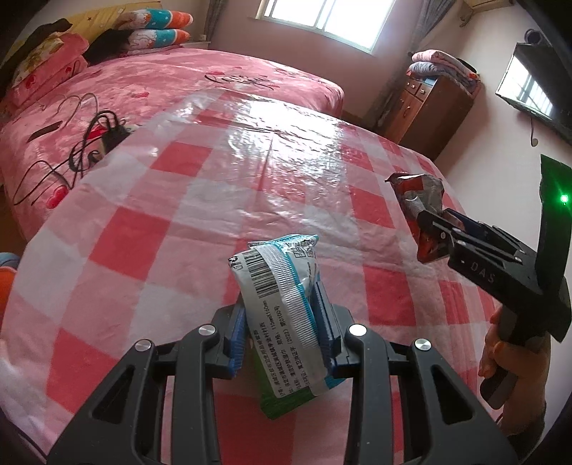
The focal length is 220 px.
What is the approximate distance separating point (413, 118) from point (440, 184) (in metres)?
1.35

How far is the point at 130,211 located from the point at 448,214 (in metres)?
0.30

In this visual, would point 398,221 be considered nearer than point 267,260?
No

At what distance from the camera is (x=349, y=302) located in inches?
6.24

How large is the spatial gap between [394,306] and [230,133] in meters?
0.27

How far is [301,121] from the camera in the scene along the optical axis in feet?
1.13

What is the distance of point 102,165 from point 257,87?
70.3 cm

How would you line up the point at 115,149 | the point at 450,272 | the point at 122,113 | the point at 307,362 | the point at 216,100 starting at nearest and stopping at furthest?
the point at 307,362 < the point at 115,149 < the point at 450,272 < the point at 216,100 < the point at 122,113

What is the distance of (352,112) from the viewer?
2172 mm

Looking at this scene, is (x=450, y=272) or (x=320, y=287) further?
(x=450, y=272)

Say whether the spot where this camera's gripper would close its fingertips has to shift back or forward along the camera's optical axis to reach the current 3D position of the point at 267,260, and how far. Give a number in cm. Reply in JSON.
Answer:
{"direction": "back", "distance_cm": 2.6}

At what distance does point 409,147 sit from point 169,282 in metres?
1.62

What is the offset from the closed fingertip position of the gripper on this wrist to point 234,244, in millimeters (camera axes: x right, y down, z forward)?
(-36, -27, 32)

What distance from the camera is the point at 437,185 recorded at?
0.635 feet

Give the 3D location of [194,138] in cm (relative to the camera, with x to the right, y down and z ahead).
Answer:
(-10.8, -11.6, 23.5)

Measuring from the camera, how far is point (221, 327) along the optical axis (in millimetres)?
81

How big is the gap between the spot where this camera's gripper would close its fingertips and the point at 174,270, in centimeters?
7.4

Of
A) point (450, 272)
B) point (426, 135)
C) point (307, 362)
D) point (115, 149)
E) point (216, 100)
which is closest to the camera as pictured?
point (307, 362)

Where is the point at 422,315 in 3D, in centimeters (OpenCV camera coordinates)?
(13.2, 7.8, 16.7)

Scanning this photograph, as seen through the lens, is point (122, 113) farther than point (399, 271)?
Yes

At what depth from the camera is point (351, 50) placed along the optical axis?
1653 mm

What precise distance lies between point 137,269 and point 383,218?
0.25 meters

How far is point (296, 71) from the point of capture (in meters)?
1.24

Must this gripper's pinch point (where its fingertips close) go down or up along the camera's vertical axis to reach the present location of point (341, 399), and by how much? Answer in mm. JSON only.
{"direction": "down", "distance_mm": 74}

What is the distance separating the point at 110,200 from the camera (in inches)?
5.73

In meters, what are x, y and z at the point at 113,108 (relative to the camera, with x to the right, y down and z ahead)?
(-0.506, -0.372, 0.427)

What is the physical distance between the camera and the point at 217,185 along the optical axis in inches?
7.70
